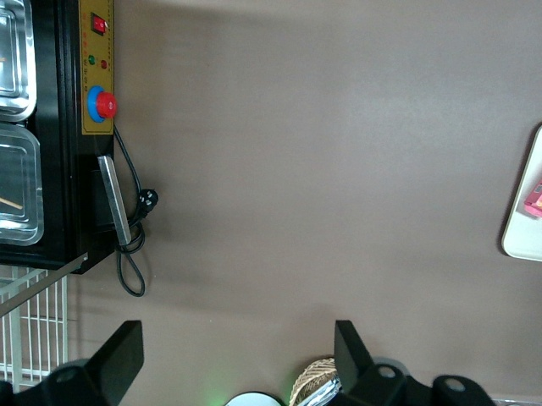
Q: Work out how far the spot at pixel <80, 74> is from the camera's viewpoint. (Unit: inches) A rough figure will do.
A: Approx. 18 inches
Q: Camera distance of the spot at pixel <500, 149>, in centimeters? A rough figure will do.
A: Approx. 57 centimeters
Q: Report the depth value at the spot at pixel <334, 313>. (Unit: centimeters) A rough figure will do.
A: Approx. 67 centimeters
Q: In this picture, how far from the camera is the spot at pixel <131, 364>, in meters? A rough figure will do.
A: Approx. 0.13 meters
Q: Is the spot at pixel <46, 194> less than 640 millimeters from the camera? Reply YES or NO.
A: YES
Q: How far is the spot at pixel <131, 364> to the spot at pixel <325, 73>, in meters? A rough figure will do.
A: Approx. 0.53 meters
